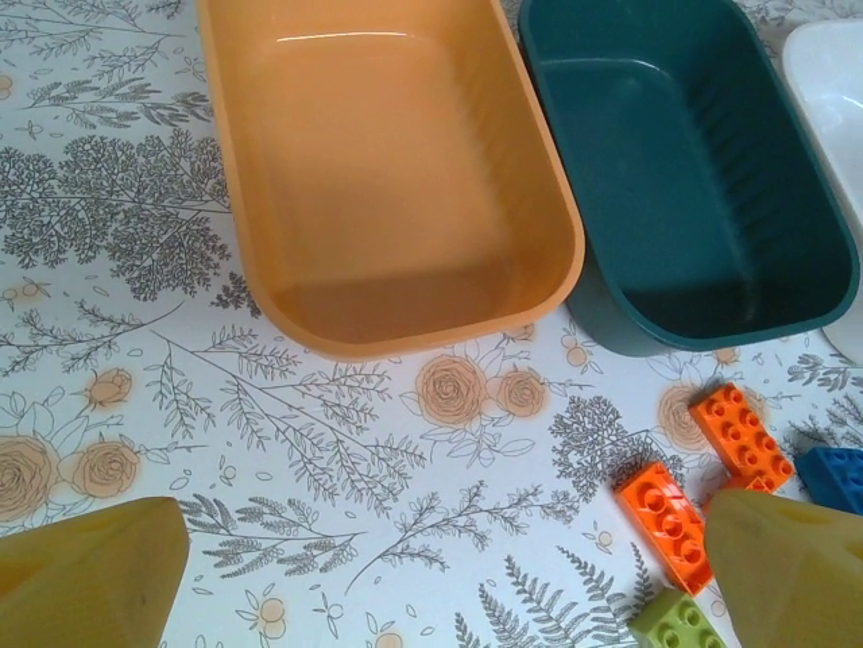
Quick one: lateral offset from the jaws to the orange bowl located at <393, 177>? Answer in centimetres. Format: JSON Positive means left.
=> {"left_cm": 2.9}
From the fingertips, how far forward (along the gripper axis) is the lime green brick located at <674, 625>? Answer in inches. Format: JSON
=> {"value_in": 3.9}
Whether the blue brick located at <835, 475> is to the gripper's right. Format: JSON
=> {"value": true}
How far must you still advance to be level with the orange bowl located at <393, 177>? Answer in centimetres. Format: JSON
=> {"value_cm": 26.3}
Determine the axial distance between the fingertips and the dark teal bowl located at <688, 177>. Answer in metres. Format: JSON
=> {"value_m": 0.311}
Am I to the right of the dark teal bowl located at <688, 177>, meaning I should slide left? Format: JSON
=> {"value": false}
